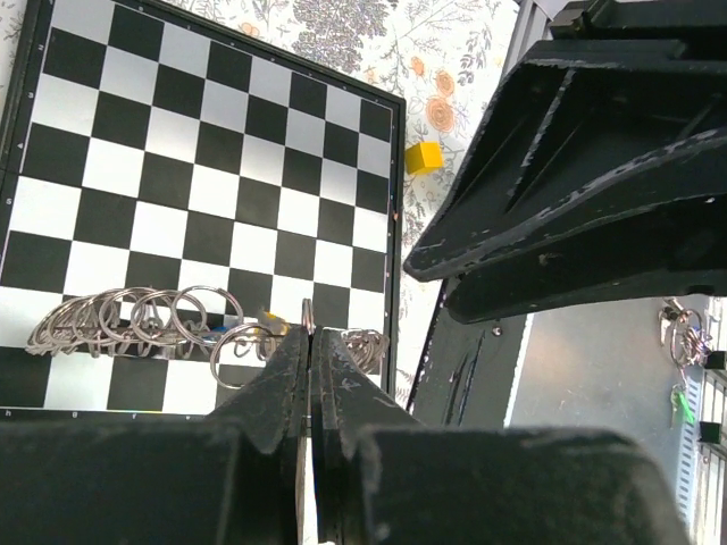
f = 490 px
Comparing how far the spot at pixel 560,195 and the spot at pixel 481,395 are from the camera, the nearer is the spot at pixel 560,195.
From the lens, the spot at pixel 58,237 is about twelve inches away.
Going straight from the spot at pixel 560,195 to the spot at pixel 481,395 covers fifteen inches.
